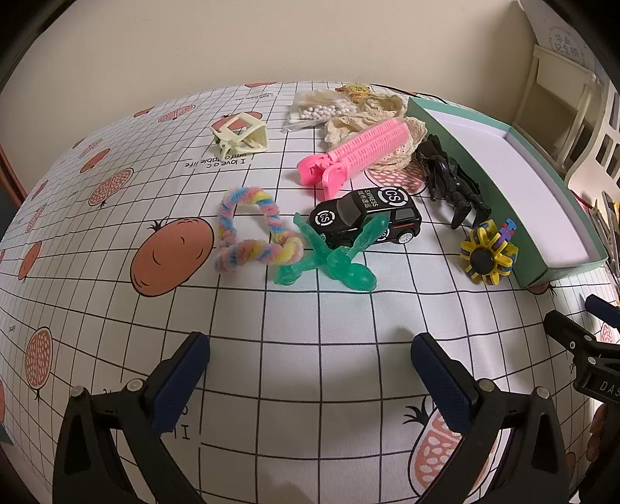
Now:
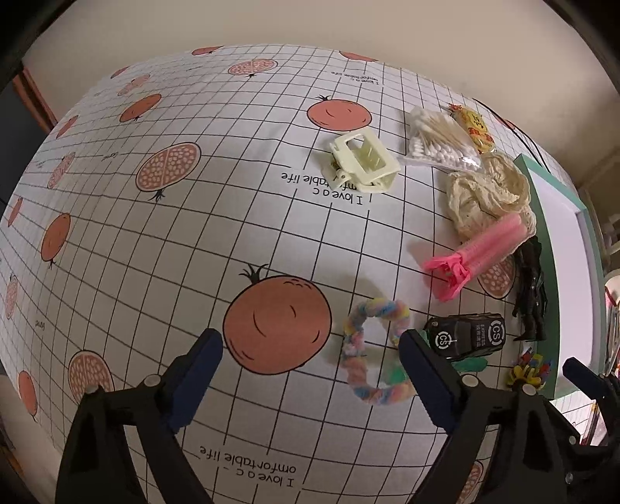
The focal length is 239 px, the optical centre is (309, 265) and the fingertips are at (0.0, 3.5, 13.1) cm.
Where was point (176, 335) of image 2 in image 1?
[99, 285]
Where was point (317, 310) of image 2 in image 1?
[201, 234]
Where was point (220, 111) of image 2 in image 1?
[149, 145]
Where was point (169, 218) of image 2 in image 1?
[107, 213]
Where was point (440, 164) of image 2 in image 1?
[315, 120]
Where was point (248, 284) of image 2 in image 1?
[152, 233]
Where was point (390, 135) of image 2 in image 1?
[276, 120]
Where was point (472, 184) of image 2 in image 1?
[344, 118]
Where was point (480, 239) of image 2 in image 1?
[351, 141]
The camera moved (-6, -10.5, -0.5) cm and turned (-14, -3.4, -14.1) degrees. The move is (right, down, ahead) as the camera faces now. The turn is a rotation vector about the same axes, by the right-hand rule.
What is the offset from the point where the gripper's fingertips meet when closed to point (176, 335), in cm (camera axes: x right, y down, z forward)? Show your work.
In image 1: (99, 285)
Lens distortion: too large to triangulate
Estimated depth ≈ 14.2 cm
Right of the camera ≈ -9.2 cm
Down from the camera ≈ 4.8 cm
From the fingertips = (right, down, depth) - fingertips = (-9.2, 4.8, 14.2) - (0.0, 3.5, 13.1) = (-9.2, 1.3, 1.1) cm
Between the fingers? no
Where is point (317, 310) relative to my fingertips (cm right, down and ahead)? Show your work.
In image 1: (201, 234)
Lens distortion: small
Corrected for the turn = (201, 234) rotated by (14, 3.4, 14.1) degrees = (229, 148)
Shift in y = 148 - 310 = -162 px
Pixels from centre = 148 - 265 = -117 px
Depth = (focal length * move down - pixels from centre * move ahead) / shift = (239 * (-10.5) - (-117) * (-0.5)) / (-162) = (-2509.5 - 58.5) / (-162) = -2568 / (-162) = 15.9 cm
Right of the camera = (x - centre x) * depth / focal length = (317 - 309) * 15.9 / 239 = 0.5 cm
Down from the camera = (y - centre y) * depth / focal length = (310 - 265) * 15.9 / 239 = 3.0 cm
From the fingertips = (right, down, depth) - fingertips = (0.5, 3.0, 15.9) - (0.0, 3.5, 13.1) = (0.5, -0.5, 2.8) cm
Between the fingers? no
